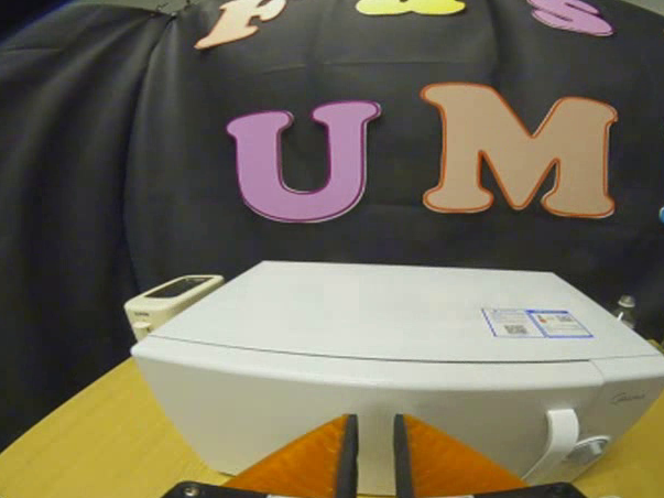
Q1. How far is the microwave at (x=388, y=372) from me, looking through this camera? Answer in centimetres. Tell me briefly.
A1. The scene depth at the microwave at (x=388, y=372) is 18.7 centimeters.

Q2. Depth estimate for the spot at pixel (x=606, y=425), please. Answer in centimetres. Use a full sentence.
A2. In this image, the depth of the spot at pixel (x=606, y=425) is roughly 17.0 centimeters.

Q3. What's the straight distance from the microwave at (x=388, y=372) over to the handle at (x=558, y=439)? Answer in centimetres. Use a full sentence.
A3. A string stretched from the microwave at (x=388, y=372) to the handle at (x=558, y=439) would measure 12.6 centimeters.

Q4. What depth would a depth sensor at the camera report for the spot at pixel (x=387, y=246)? Answer in centimetres. Use a full sentence.
A4. The spot at pixel (x=387, y=246) appears at a camera distance of 65.8 centimeters.

Q5. In terms of depth, which comes first from the camera: the handle at (x=558, y=439) or the spot at pixel (x=93, y=160)? Use a full sentence.
A5. Out of the handle at (x=558, y=439) and the spot at pixel (x=93, y=160), closest to the camera is the handle at (x=558, y=439).

Q6. Which sits in front relative to the camera, the spot at pixel (x=154, y=494) or the spot at pixel (x=479, y=235)? Use a full sentence.
A6. The spot at pixel (x=154, y=494) and the spot at pixel (x=479, y=235) differ in depth, and the closer of them is the spot at pixel (x=154, y=494).

Q7. How far does the camera sit from the spot at pixel (x=122, y=284)? Answer in centimetres. Use a full sentence.
A7. The spot at pixel (x=122, y=284) appears at a camera distance of 79.0 centimeters.

